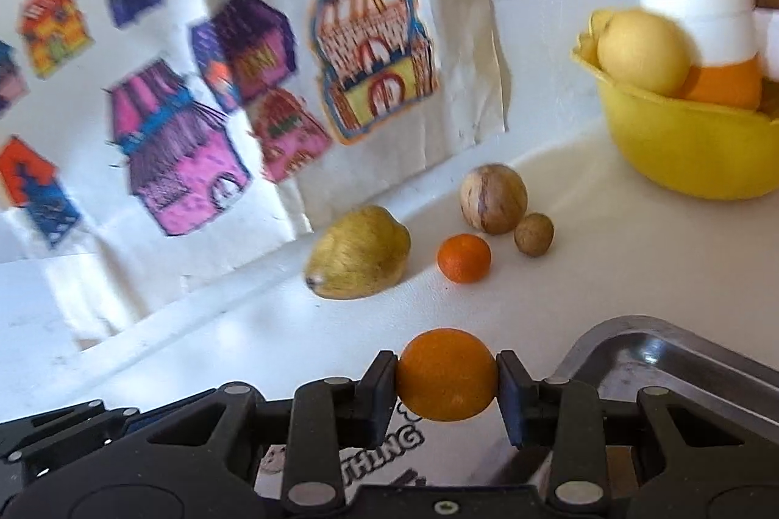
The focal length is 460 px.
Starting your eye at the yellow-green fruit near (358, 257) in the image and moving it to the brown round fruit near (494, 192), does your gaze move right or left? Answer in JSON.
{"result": "right"}
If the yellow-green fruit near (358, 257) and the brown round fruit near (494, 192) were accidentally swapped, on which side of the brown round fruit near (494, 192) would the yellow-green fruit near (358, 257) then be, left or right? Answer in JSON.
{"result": "right"}
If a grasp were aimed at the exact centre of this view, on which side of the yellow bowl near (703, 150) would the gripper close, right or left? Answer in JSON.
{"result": "left"}
